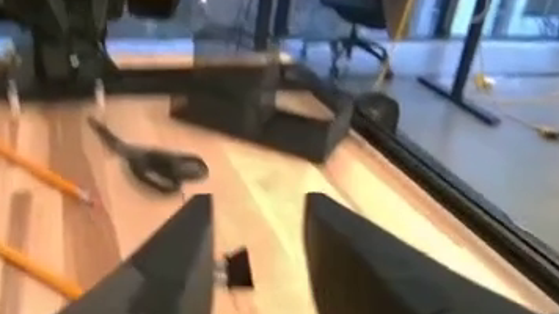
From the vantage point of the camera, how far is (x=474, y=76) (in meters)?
3.907

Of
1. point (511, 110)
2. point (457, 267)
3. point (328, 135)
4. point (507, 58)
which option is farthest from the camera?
point (507, 58)

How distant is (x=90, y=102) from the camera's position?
62.6cm

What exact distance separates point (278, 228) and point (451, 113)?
3.074 meters

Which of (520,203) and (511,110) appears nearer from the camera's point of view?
(520,203)

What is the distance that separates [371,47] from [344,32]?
0.245m

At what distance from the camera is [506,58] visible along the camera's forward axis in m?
4.416

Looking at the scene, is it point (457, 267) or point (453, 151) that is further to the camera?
point (453, 151)

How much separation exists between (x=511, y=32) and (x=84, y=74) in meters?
4.798

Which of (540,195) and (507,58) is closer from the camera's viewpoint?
(540,195)

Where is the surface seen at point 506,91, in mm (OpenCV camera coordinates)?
(1584, -468, 3787)

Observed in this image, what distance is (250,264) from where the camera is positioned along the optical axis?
0.406 meters

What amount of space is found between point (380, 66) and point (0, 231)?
3.559 meters

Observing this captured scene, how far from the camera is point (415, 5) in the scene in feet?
13.022

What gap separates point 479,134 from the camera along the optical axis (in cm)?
309.7

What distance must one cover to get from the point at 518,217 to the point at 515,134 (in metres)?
0.984

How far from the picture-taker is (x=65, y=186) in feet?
1.484

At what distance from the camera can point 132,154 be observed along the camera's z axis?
520 millimetres

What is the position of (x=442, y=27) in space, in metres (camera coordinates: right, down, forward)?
(1.276, -1.036, 4.174)

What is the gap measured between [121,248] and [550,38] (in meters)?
5.512

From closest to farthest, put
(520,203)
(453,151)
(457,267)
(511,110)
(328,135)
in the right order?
(457,267) < (328,135) < (520,203) < (453,151) < (511,110)

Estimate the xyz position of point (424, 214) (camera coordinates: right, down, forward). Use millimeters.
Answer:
(137, 54, 515)

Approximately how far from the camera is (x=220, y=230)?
438mm
